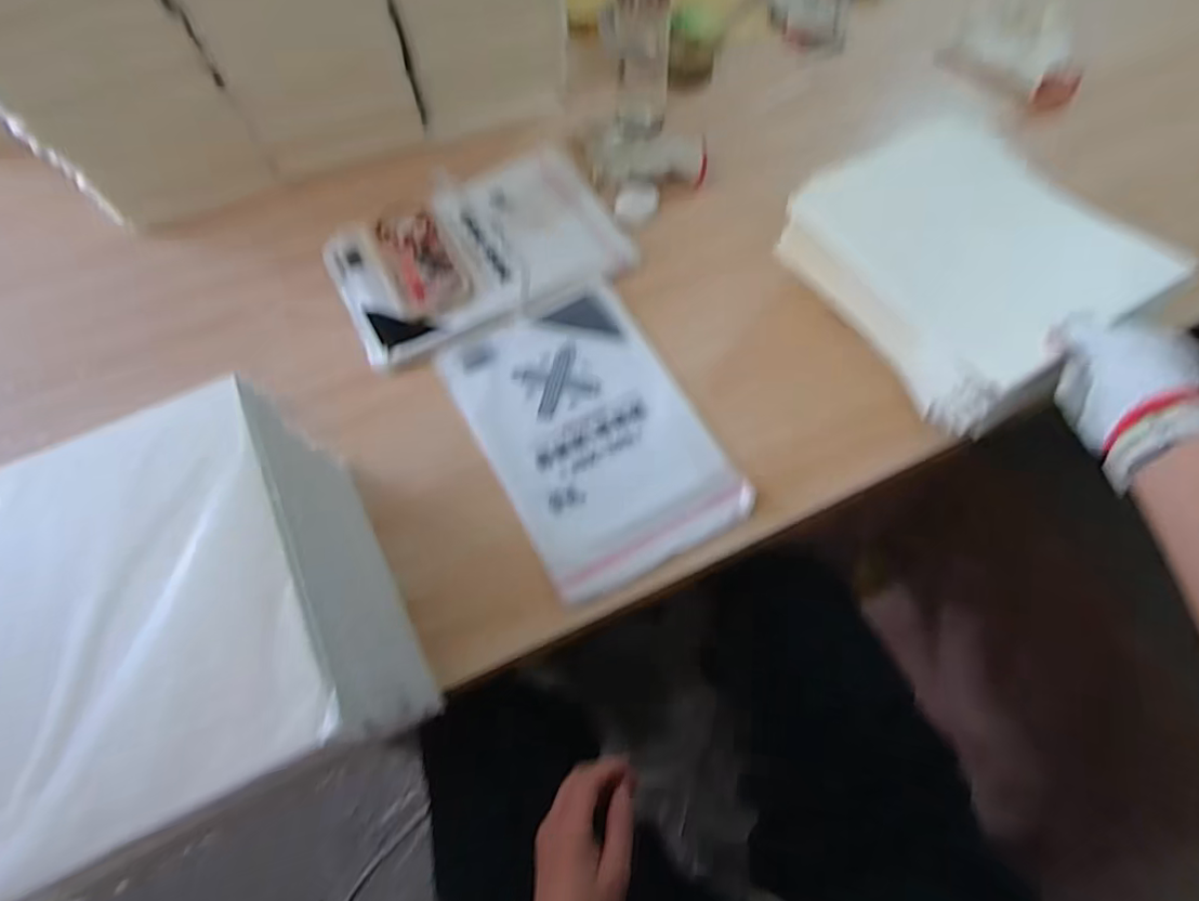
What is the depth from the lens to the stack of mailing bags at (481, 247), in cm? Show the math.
Edges: (346, 310), (603, 203)
Physical span across the view ≈ 34.0 cm
Span in pixels = √((603 - 346)² + (310 - 203)²) = 278 px
Focal length ≈ 650 px
Depth = focal length × physical span / span in pixels = 650 × 34.0 / 278 = 79.5 cm
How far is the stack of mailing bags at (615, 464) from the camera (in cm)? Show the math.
Edges: (533, 310), (668, 560)
Physical span across the view ≈ 29.6 cm
Span in pixels = √((668 - 533)² + (560 - 310)²) = 284 px
Depth = focal length × physical span / span in pixels = 650 × 29.6 / 284 = 67.7 cm
